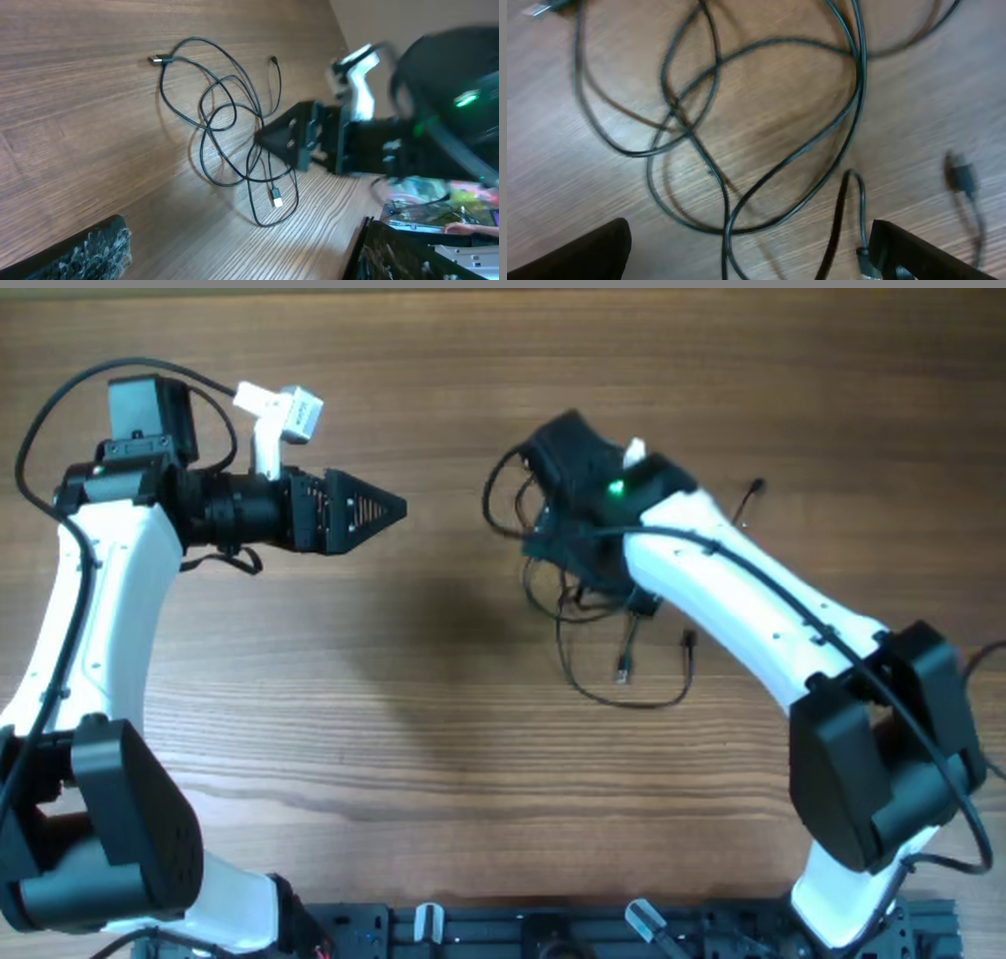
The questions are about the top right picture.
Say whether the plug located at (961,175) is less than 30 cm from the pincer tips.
Yes.

